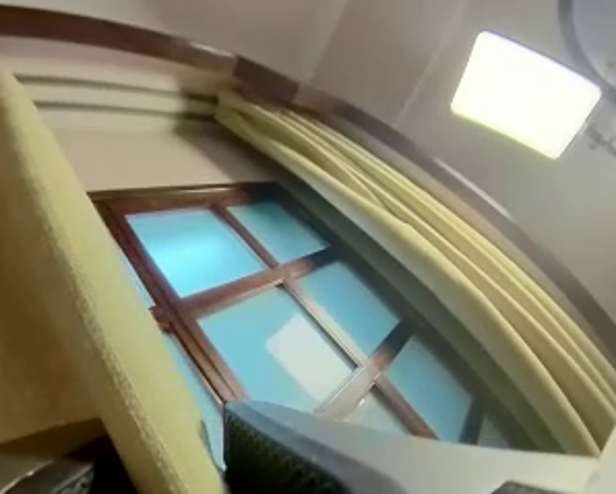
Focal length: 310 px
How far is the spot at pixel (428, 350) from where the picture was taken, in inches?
About 31.0 in.
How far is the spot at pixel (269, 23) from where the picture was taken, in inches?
About 57.3 in.
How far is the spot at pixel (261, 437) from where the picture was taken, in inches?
About 3.1 in.
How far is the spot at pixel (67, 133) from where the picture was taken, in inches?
About 24.3 in.
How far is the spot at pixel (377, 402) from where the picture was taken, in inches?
About 21.8 in.
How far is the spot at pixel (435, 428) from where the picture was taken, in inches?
About 22.9 in.
